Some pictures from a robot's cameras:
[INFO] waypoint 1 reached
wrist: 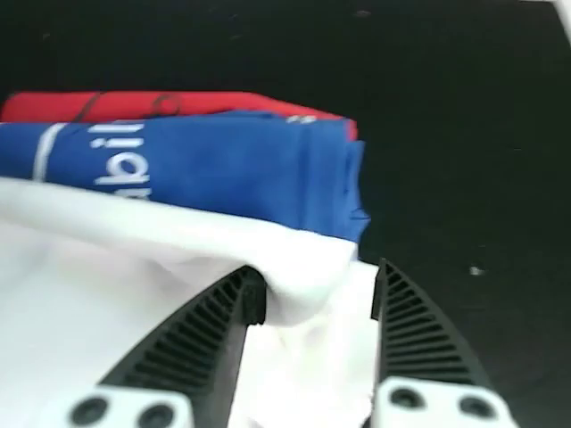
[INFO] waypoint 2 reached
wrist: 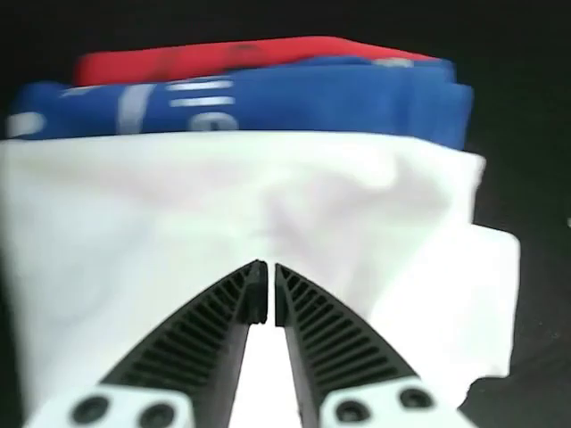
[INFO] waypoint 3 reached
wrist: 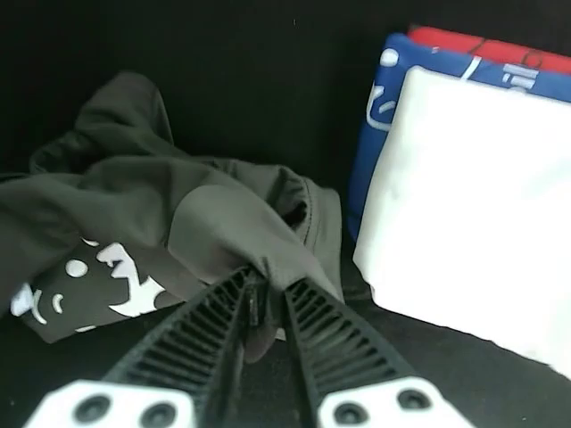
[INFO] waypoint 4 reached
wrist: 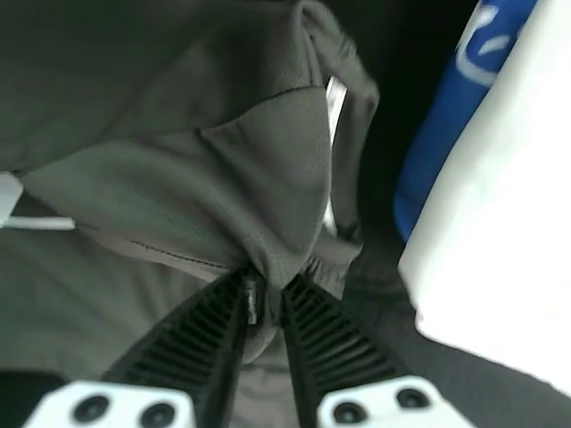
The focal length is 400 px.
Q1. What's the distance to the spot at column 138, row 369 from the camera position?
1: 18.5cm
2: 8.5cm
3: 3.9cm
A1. 2

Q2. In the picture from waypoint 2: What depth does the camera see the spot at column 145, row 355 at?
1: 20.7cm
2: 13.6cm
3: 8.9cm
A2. 3

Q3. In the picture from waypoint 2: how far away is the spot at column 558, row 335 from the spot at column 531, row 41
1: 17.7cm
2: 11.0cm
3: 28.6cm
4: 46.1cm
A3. 1

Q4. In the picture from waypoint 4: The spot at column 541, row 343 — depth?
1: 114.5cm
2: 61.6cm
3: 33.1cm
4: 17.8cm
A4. 4

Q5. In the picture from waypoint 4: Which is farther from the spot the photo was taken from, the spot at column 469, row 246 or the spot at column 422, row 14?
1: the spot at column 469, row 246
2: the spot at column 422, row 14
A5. 2

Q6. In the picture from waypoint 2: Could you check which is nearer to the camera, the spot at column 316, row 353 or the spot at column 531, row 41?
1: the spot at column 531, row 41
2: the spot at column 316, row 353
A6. 2

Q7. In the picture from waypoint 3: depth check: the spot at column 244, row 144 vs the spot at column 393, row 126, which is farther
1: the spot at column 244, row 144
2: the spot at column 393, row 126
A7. 1

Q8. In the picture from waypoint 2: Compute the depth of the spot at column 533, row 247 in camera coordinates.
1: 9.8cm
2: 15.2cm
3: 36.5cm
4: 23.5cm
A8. 4

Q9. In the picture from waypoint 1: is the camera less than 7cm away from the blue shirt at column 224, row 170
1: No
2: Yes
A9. 1

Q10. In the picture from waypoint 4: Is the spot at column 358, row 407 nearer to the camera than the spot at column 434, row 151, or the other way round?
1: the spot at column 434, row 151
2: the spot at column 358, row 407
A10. 2

